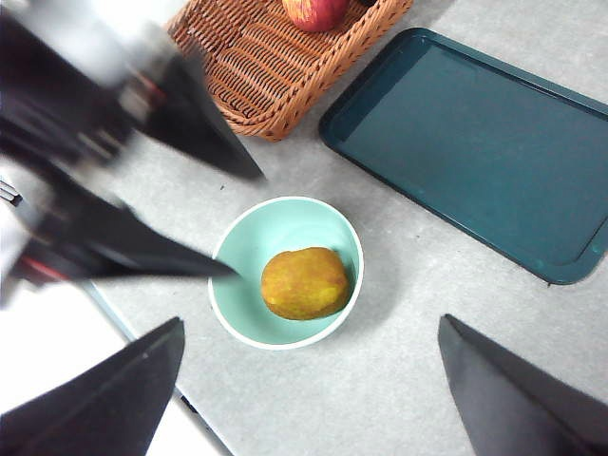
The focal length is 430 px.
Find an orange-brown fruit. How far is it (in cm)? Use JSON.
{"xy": [304, 281], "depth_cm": 32.0}
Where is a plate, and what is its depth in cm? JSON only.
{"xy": [475, 142], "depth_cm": 38.4}
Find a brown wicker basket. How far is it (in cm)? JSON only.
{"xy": [257, 66], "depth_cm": 47.4}
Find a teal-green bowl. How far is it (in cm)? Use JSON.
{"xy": [249, 238], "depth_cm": 36.1}
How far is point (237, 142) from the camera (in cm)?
23.4
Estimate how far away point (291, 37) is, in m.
0.481
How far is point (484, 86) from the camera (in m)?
0.406
